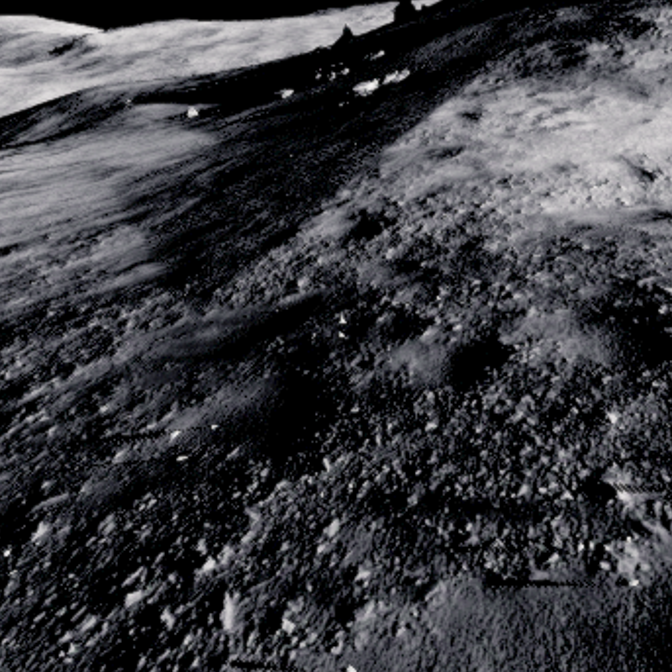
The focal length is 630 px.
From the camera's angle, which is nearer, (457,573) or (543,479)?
(457,573)

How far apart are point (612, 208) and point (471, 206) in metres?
1.59

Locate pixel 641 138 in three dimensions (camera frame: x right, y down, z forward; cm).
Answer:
(493, -316, 994)

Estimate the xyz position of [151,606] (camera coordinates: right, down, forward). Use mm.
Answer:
(-713, 1065, 2452)

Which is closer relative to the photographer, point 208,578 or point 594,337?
point 208,578

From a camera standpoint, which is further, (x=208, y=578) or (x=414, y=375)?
(x=414, y=375)

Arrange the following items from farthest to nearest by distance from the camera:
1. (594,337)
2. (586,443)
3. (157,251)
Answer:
(157,251) > (594,337) > (586,443)

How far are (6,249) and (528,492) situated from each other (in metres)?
9.63

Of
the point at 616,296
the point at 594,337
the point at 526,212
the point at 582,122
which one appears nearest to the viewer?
the point at 594,337

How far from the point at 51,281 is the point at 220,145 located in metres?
11.3

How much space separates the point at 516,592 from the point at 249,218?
7.36 metres

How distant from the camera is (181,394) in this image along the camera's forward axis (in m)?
4.29

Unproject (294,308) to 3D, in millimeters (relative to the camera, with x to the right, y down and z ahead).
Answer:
(-335, -221, 5491)

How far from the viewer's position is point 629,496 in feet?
7.89

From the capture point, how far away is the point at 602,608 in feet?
6.38

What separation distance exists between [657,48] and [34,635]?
750 inches

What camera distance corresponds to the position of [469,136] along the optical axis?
426 inches

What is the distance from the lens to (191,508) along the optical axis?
3.02 metres

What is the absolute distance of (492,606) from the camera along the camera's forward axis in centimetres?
206

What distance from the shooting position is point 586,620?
6.29 ft

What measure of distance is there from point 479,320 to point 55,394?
10.3 feet

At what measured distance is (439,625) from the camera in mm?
2032

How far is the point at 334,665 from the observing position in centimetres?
199
